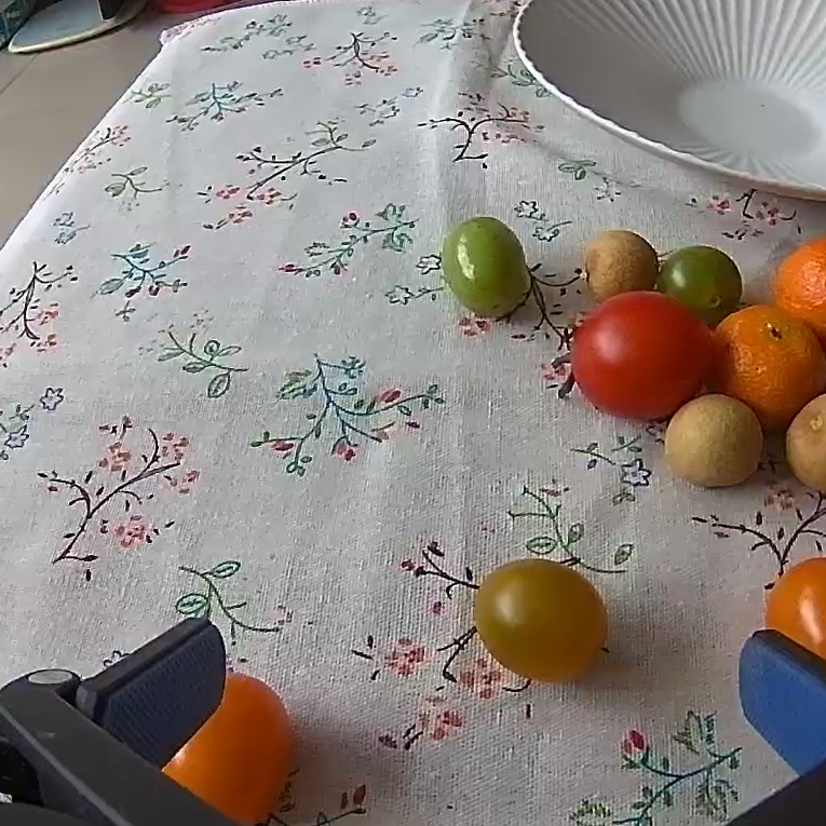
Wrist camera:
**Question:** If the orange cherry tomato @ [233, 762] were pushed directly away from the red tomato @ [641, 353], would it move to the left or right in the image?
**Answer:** left

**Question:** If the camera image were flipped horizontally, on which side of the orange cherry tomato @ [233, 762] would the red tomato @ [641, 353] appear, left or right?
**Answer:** left

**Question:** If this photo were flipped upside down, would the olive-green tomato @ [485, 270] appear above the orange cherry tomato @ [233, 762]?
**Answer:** no

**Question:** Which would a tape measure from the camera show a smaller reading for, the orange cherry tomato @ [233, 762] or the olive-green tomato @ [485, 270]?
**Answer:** the orange cherry tomato

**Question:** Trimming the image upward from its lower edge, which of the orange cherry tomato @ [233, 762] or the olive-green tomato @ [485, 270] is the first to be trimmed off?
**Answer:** the orange cherry tomato

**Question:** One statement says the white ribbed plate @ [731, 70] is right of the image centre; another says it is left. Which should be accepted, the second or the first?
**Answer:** the first

